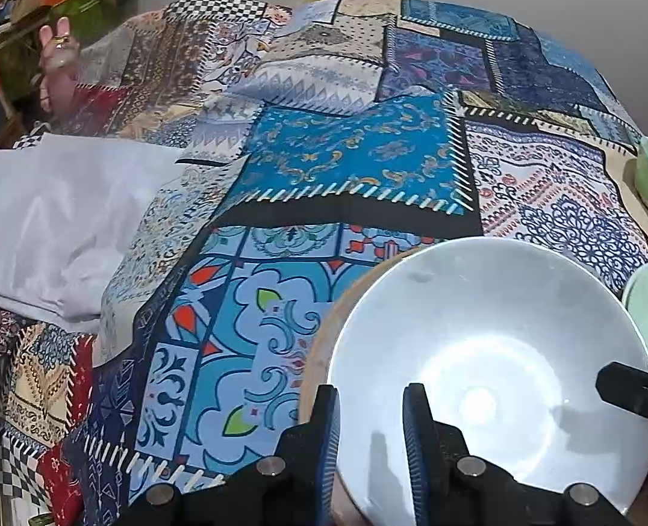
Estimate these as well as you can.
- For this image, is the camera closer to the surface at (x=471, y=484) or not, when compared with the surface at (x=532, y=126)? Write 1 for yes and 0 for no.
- 1
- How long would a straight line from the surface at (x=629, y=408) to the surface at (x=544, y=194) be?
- 211mm
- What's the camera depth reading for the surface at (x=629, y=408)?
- 99mm
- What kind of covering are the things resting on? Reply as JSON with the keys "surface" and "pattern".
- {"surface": "fabric cover", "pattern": "patchwork"}
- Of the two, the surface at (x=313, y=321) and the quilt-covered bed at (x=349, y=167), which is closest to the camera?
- the surface at (x=313, y=321)
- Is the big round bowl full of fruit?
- No, the bowl is empty.
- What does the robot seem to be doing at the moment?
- It seems to be holding its open gripper over or near a white bowl, perhaps to pick something up or put something down, though the exact task isn't clear.
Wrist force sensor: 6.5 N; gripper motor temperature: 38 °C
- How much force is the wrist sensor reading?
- The wrist force sensor reads 6.5 N.
